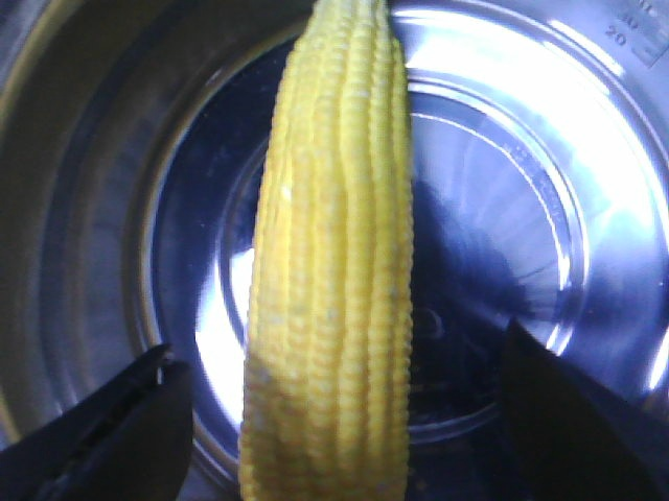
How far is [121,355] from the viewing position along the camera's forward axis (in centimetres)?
15.7

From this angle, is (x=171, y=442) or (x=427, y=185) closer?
(x=171, y=442)

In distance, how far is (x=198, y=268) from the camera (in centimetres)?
17.6

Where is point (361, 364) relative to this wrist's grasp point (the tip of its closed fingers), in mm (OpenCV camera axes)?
(4, -3, 0)

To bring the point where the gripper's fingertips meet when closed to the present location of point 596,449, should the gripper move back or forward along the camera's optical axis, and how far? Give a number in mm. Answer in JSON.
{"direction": "back", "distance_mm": 40}

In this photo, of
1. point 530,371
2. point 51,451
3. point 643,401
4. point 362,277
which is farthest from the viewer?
point 643,401

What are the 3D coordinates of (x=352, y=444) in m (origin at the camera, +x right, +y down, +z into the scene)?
(0.005, 0.046, 0.116)

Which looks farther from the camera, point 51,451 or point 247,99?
point 247,99

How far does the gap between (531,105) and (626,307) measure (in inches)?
2.72

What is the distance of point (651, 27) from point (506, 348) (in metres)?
0.101

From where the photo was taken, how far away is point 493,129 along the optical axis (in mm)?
169

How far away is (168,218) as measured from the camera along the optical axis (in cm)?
17.1

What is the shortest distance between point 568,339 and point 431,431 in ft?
0.172

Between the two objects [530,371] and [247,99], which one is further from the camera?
[247,99]

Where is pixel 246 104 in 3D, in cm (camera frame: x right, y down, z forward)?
(-2.7, -4.3, 16.6)

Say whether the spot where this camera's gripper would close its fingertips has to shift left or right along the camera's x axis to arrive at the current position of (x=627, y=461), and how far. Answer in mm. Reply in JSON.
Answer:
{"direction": "right", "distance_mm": 36}

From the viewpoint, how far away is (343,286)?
118mm

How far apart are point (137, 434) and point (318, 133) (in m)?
0.076

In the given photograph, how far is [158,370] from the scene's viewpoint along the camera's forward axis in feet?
0.331

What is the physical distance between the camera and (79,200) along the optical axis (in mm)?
153

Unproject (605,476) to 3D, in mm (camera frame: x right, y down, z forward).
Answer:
(39, 34, 74)

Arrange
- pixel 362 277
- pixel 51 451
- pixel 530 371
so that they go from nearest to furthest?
pixel 51 451
pixel 530 371
pixel 362 277

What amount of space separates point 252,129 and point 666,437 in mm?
137

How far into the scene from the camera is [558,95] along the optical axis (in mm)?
163

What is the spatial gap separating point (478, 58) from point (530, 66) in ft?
0.054

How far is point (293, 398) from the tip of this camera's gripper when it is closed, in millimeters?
12

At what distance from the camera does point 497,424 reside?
163mm
